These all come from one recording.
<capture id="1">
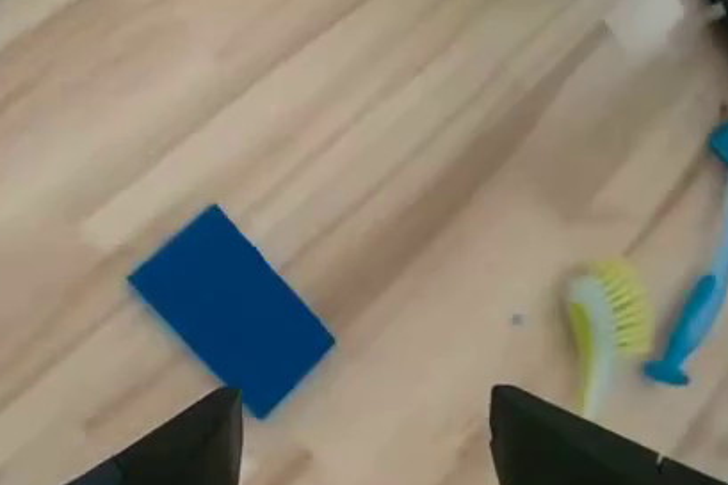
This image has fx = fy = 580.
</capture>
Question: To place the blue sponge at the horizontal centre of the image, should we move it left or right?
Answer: right

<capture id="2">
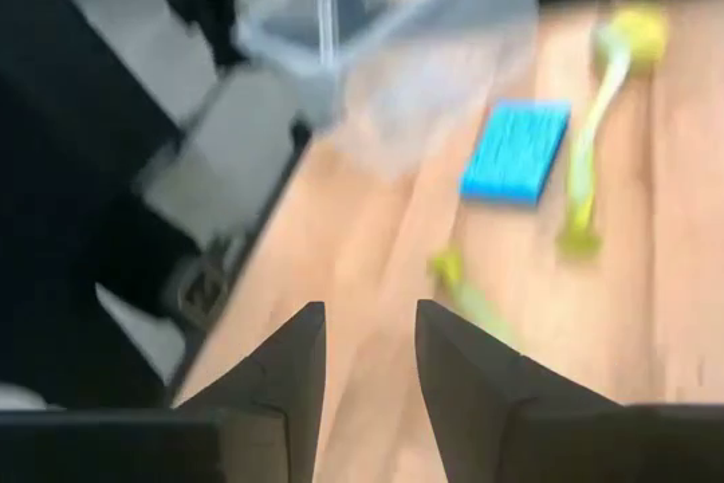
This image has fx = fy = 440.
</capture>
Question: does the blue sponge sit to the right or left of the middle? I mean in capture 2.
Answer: right

